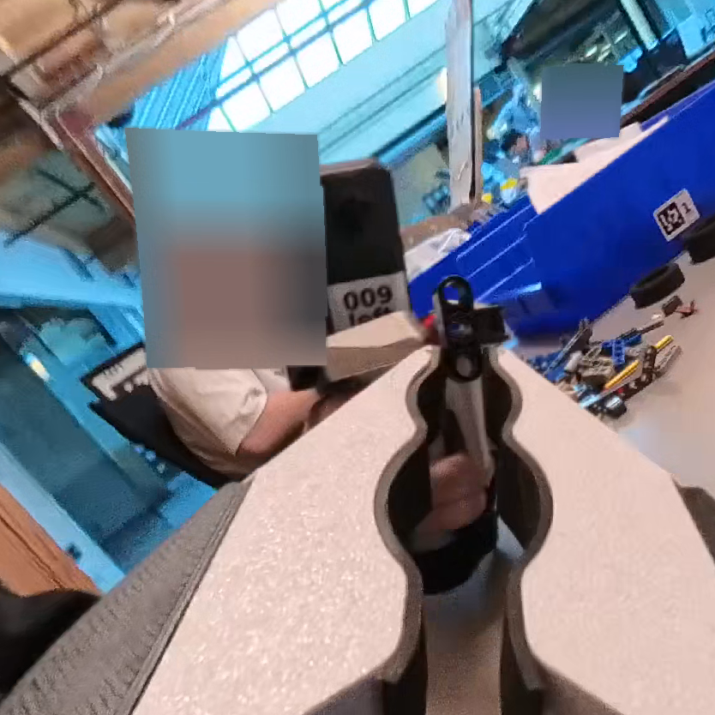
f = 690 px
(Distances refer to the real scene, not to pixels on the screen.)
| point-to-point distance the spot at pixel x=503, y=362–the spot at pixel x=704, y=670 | 6.8 cm |
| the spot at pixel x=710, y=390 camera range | 32.3 cm |
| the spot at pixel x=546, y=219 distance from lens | 56.5 cm |
